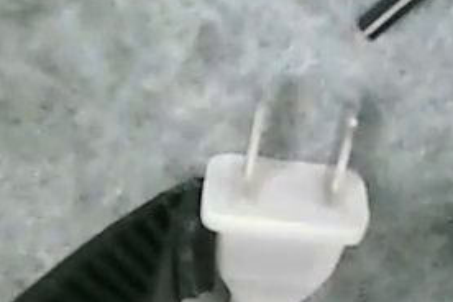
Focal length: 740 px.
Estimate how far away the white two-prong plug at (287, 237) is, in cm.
11.1
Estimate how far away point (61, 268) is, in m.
0.096
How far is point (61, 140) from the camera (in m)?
0.112
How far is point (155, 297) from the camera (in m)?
0.097
